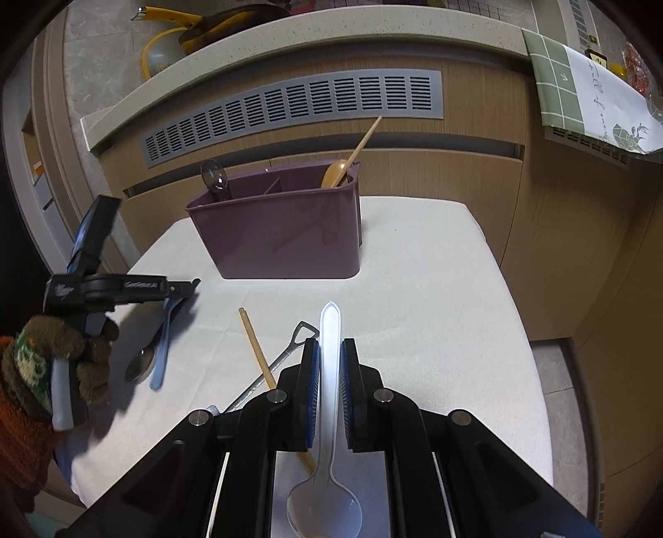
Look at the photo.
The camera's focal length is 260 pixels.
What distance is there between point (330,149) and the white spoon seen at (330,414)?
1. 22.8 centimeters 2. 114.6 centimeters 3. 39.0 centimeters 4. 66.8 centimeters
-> 3.
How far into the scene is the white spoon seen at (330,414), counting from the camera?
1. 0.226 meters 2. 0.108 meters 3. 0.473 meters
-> 2.
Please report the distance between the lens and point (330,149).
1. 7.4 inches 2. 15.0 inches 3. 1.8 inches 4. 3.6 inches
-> 2.
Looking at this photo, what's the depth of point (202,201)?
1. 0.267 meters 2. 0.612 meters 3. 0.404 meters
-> 1.
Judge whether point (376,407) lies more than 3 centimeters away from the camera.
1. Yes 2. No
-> 1.
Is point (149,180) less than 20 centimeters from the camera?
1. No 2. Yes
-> 1.
